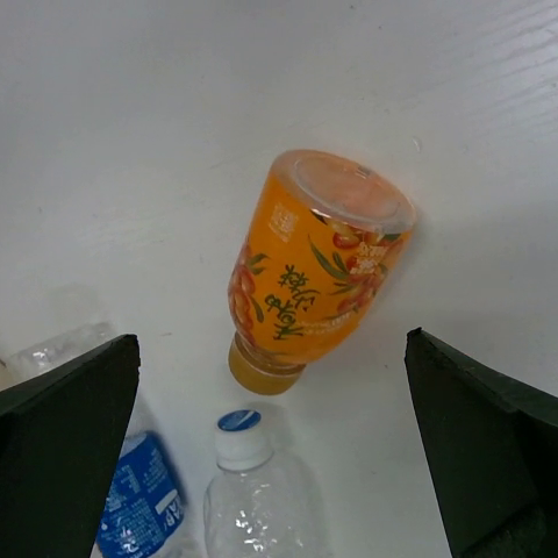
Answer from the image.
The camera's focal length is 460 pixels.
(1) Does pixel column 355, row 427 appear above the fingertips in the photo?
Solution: no
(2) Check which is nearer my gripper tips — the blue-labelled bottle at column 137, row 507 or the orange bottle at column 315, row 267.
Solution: the orange bottle
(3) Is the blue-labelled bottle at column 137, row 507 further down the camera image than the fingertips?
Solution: yes
